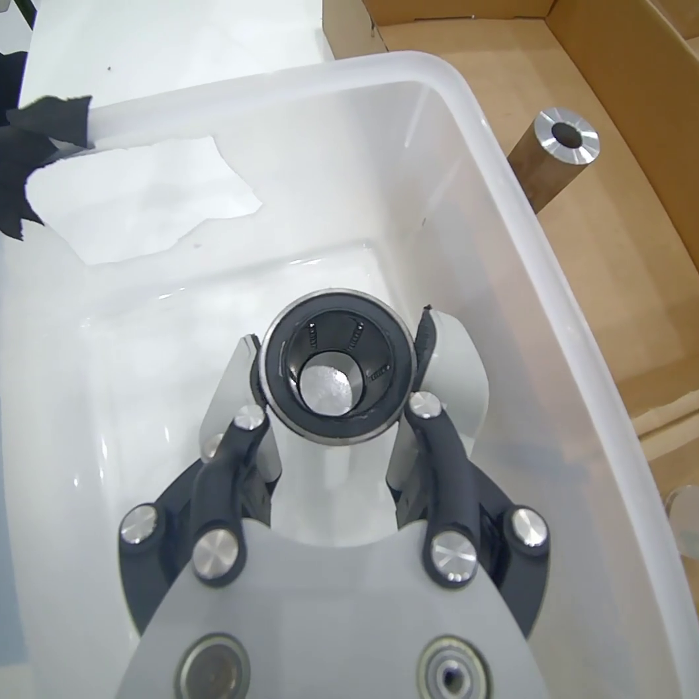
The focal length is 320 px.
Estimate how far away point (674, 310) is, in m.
0.19
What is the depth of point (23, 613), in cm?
10.0
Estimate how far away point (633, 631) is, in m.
0.07
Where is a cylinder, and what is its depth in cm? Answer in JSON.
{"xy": [560, 144], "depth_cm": 15.3}
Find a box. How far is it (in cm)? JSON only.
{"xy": [666, 239], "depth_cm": 20.4}
